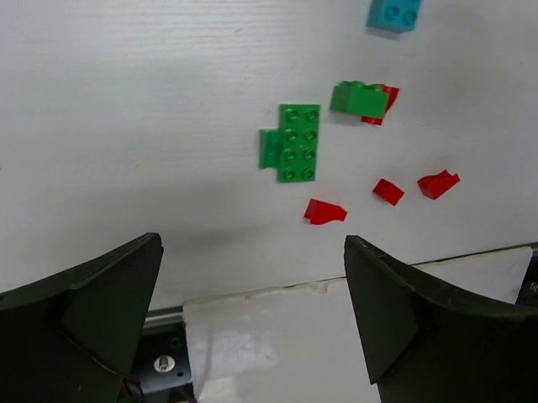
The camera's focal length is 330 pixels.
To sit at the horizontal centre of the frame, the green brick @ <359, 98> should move left.
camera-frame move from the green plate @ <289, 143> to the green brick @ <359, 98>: 2.0 inches right, 1.2 inches up and 0.8 inches back
